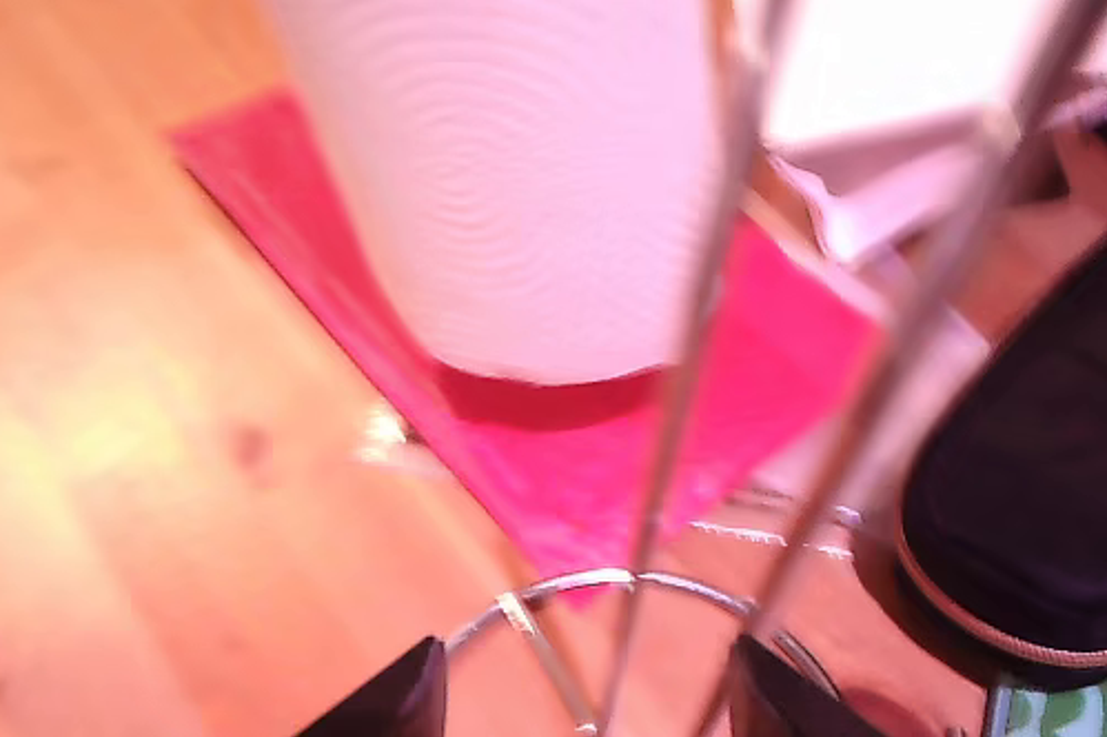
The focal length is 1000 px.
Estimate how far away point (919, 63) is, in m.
0.334
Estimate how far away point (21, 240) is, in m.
0.378
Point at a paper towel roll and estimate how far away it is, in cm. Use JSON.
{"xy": [504, 76], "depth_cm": 21.6}
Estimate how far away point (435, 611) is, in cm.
30.6
